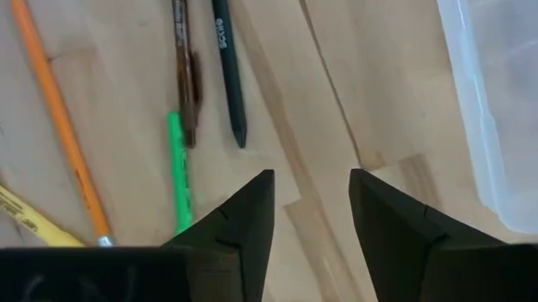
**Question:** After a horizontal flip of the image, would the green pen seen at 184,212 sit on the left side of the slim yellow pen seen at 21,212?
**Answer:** yes

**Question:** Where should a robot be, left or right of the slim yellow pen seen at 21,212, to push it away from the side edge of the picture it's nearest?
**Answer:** left

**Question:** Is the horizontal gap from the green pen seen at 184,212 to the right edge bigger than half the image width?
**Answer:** yes

